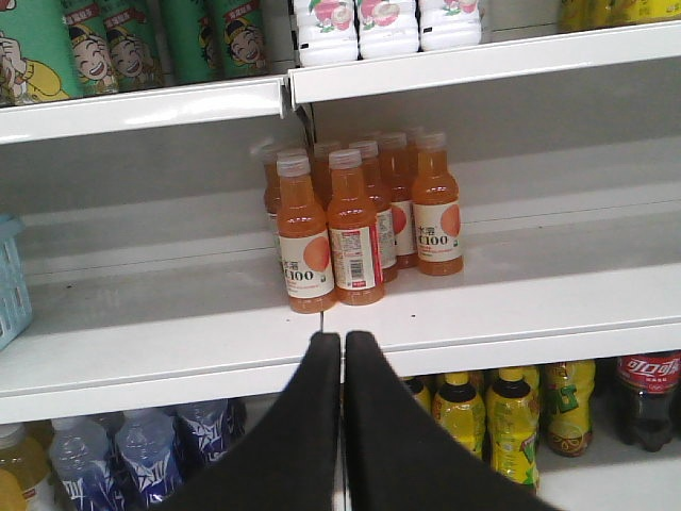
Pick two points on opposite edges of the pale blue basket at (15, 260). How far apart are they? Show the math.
True span: about 15.6 cm
Edges: (15, 218), (15, 336)
Span in the image = 336 - 218 = 118 px
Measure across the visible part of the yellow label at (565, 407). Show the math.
True span: about 5.8 cm
Edges: (546, 407), (588, 407)
Span in the image = 588 - 546 = 42 px
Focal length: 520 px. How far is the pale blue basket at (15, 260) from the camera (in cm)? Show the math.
Depth = focal length * true span / span in the image = 520 * 15.6 / 118 = 68.7 cm
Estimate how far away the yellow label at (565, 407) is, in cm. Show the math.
Depth = focal length * true span / span in the image = 520 * 5.8 / 42 = 71.8 cm
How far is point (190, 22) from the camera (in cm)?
73.2
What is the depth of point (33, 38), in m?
0.496
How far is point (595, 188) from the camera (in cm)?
86.1
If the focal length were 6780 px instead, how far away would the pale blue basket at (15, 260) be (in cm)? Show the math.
Depth = focal length * true span / span in the image = 6780 * 15.6 / 118 = 896.3 cm
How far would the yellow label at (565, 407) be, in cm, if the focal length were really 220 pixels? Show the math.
Depth = focal length * true span / span in the image = 220 * 5.8 / 42 = 30.4 cm
